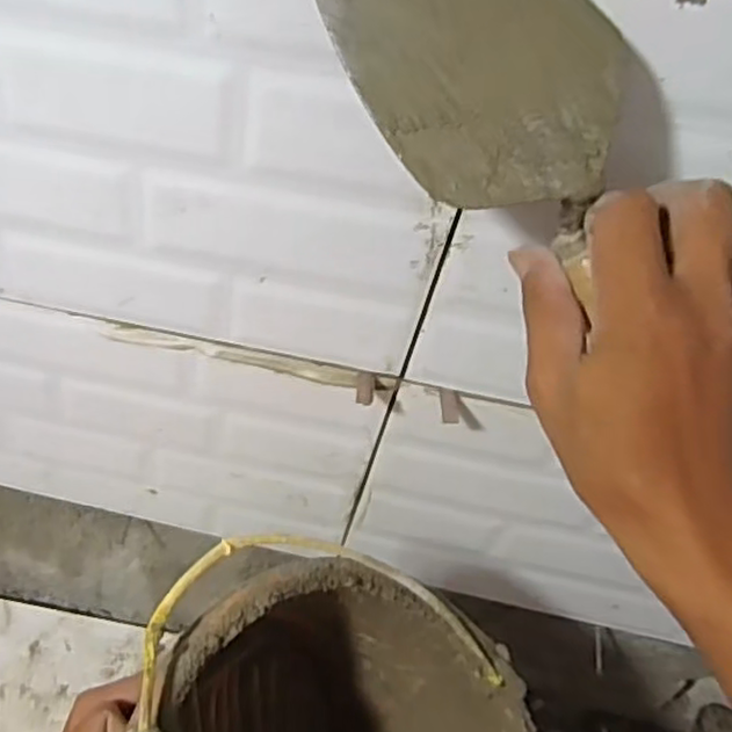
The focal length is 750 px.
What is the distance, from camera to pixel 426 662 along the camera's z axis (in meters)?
0.500

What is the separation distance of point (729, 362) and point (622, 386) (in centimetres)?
3.6

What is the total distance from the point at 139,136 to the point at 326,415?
0.231m

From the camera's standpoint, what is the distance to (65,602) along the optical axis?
86.1 cm

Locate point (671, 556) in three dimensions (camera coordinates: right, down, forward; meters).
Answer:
(0.108, 0.071, 0.298)

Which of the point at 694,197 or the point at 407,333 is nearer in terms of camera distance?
the point at 694,197

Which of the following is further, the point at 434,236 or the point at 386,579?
the point at 386,579

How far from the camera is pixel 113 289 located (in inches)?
18.23

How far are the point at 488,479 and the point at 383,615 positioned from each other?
137 millimetres

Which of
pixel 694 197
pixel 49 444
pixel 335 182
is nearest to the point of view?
pixel 694 197

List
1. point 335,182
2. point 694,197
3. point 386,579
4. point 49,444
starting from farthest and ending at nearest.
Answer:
point 49,444 → point 386,579 → point 335,182 → point 694,197

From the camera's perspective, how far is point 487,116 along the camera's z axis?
0.300m

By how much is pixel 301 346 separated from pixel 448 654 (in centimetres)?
21.5

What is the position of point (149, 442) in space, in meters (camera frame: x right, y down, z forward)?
(-0.175, 0.062, 0.575)

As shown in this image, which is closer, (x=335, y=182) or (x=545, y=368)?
(x=545, y=368)

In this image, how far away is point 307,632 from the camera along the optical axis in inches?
23.99

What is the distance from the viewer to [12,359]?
0.511m

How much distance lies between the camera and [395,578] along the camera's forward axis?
0.446 metres

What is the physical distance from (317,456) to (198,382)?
108 millimetres

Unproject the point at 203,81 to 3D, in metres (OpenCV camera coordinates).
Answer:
(-0.078, -0.132, 0.349)

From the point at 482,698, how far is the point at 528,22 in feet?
1.254

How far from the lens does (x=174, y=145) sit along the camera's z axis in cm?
37.5

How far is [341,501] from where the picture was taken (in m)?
0.593
